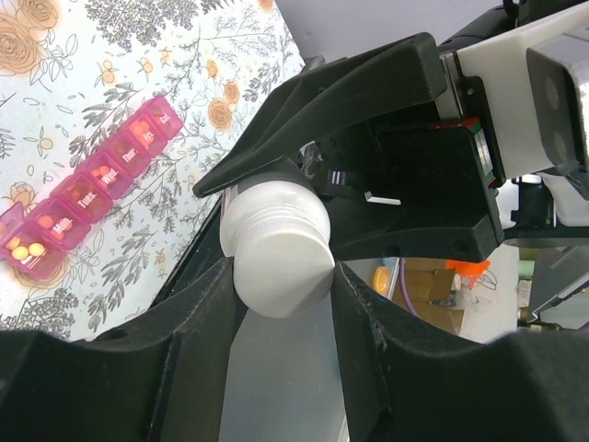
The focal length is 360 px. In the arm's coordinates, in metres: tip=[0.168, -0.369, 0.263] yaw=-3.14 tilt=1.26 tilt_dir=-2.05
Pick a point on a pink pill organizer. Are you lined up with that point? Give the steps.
Pink pill organizer: at (38, 238)
Where the gripper would land if it went straight down: (284, 268)
Offset right in the image ~ -0.009 m
Offset up in the image ~ 0.020 m
Image right, in the arm's axes = (cos(yaw), sin(yaw)) = (cos(-3.14), sin(-3.14)) = (-1.000, -0.002)
Image up, in the arm's axes = (-sin(yaw), cos(yaw)) = (0.002, -1.000)
Move = offset right * image right + offset up * image up = -0.009 * (-1.000, -0.002) + 0.020 * (0.002, -1.000) = (0.009, -0.020) m
Target = tip + move = (0.168, -0.369) + (0.009, -0.020) = (0.177, -0.389) m
Length of the move = sqrt(0.009**2 + (-0.020)**2) = 0.022 m
Lined up (within 0.02 m)? 0.022 >= 0.02, so no
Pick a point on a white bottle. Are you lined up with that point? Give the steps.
White bottle: at (274, 221)
Where the gripper would land if it went straight down: (284, 268)
Offset right in the image ~ -0.015 m
Offset up in the image ~ 0.017 m
Image right, in the arm's axes = (cos(yaw), sin(yaw)) = (cos(-3.14), sin(-3.14)) = (-1.000, -0.002)
Image up, in the arm's axes = (-sin(yaw), cos(yaw)) = (0.002, -1.000)
Move = offset right * image right + offset up * image up = -0.015 * (-1.000, -0.002) + 0.017 * (0.002, -1.000) = (0.015, -0.017) m
Target = tip + move = (0.168, -0.369) + (0.015, -0.017) = (0.183, -0.386) m
Length of the move = sqrt(0.015**2 + (-0.017)**2) = 0.023 m
Lined up (within 0.02 m)? 0.023 >= 0.02, so no
